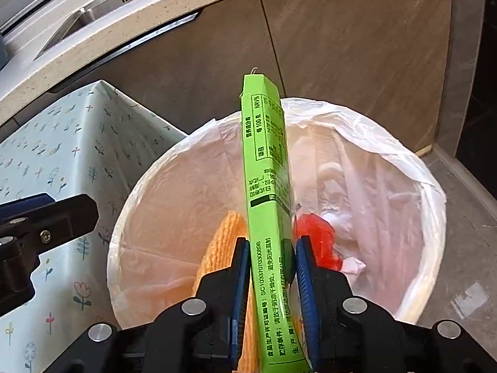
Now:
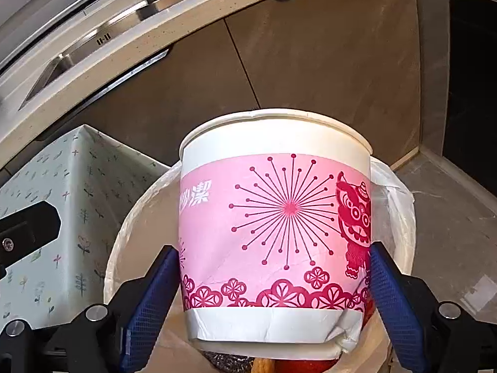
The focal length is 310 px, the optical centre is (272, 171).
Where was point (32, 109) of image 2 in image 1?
[48, 60]
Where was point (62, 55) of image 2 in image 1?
[84, 9]
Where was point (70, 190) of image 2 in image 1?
[80, 146]
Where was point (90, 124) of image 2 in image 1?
[107, 80]
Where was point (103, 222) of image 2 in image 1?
[112, 183]
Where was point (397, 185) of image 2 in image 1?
[432, 182]
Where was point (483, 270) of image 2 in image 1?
[478, 278]
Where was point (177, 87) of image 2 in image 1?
[202, 52]
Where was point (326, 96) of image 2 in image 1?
[350, 81]
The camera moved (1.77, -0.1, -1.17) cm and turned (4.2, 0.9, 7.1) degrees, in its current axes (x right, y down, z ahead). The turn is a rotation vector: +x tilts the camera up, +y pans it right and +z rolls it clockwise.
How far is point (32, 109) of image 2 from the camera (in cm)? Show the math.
Same point in image 1: (48, 60)
Lens distortion: too large to triangulate
Depth by eye ≈ 40.7 cm
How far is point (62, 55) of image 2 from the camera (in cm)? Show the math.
Same point in image 1: (84, 9)
Lens distortion: too large to triangulate
Depth by eye ≈ 75.3 cm
